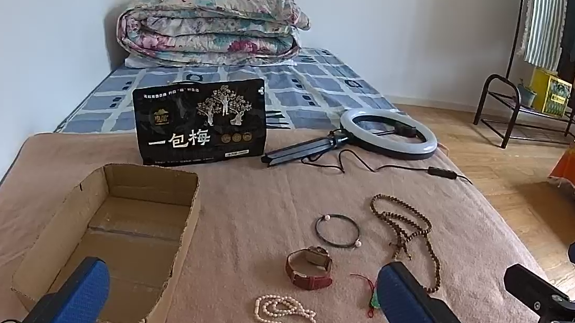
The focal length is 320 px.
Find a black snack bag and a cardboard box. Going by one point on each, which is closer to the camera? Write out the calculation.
Black snack bag: at (184, 121), depth ≈ 56.3 cm
Cardboard box: at (129, 216), depth ≈ 45.9 cm
Compare the depths: 45.9 < 56.3
Answer: cardboard box
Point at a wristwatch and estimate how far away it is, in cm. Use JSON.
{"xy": [312, 259], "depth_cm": 40.3}
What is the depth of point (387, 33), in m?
1.642
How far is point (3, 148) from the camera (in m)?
0.534
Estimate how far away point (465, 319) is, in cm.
30.8
